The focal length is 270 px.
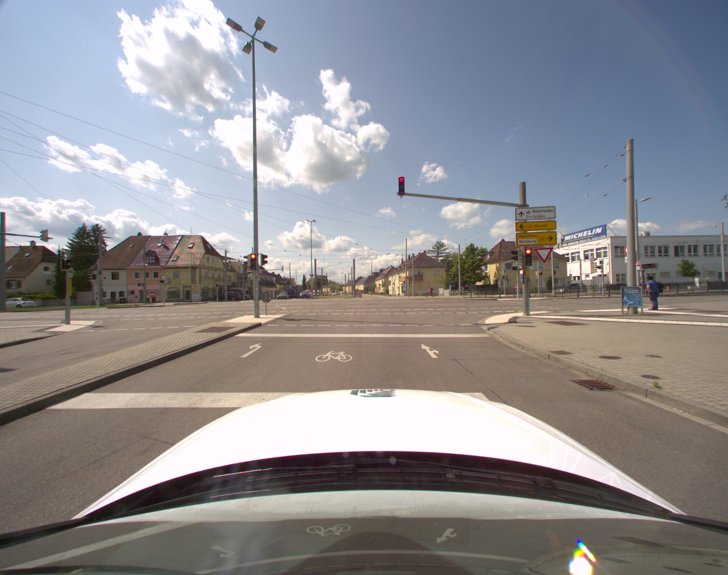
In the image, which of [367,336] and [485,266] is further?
[485,266]

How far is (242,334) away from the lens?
8788 millimetres

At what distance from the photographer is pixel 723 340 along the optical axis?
20.7ft

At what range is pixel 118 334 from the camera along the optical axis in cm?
970

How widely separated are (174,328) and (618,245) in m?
67.7

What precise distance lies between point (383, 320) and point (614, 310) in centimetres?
1279

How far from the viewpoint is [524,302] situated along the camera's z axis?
20736 millimetres

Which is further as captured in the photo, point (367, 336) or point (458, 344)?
point (367, 336)

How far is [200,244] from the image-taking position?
51.8 m

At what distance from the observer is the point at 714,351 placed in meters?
5.37

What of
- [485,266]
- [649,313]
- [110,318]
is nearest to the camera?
[649,313]

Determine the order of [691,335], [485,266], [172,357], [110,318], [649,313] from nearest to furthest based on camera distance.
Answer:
[172,357]
[691,335]
[649,313]
[110,318]
[485,266]

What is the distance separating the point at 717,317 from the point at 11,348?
23.5 metres

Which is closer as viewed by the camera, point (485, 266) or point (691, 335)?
point (691, 335)

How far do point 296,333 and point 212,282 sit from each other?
5254 centimetres

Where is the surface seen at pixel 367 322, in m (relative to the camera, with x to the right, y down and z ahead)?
(-0.08, 1.54, 11.69)

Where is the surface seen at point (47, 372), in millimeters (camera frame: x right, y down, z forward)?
(-5933, 1583, 5030)

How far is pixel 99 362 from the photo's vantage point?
5098 mm

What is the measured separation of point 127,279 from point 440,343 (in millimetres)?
60256

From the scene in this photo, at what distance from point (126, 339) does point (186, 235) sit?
5398 cm

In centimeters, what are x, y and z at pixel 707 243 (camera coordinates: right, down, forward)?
(6434, -802, 5180)

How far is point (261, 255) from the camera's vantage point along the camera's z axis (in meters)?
13.6

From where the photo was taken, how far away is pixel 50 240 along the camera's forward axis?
20.6 metres
